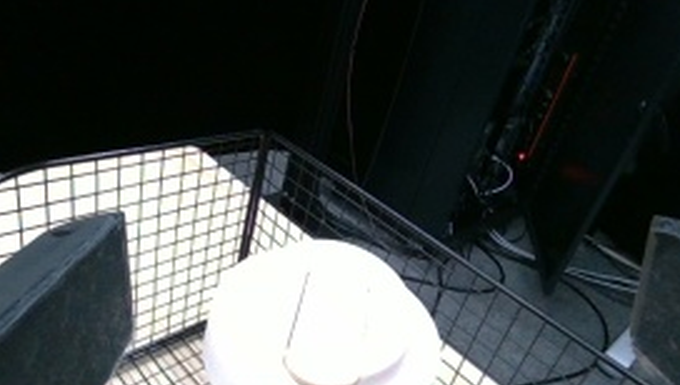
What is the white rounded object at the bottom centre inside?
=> It is inside a black wire mesh basket.
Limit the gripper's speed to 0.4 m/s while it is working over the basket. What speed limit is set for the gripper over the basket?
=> 0.4 m/s
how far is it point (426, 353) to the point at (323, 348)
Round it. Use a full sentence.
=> The distance separating point (426, 353) and the point at (323, 348) is roughly 4 cm.
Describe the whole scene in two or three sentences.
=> A bright white rounded object sits in a black wire mesh basket, with dark gripper fingers at the left and right edges. Behind the basket is a dark area with loose cables on a grey floor. A small red light glows in the upper right.
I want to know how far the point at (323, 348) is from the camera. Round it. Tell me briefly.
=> The point at (323, 348) is at a depth of 17 cm.
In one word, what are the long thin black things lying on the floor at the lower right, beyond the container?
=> Cables
